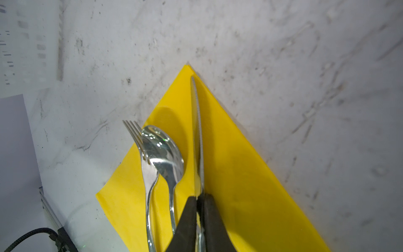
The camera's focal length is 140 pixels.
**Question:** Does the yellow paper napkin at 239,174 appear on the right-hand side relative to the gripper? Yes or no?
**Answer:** Yes

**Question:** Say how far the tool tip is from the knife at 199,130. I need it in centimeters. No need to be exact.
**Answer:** Distance is 5 centimetres.

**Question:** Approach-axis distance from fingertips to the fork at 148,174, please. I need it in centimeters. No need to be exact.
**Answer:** Something like 3 centimetres.

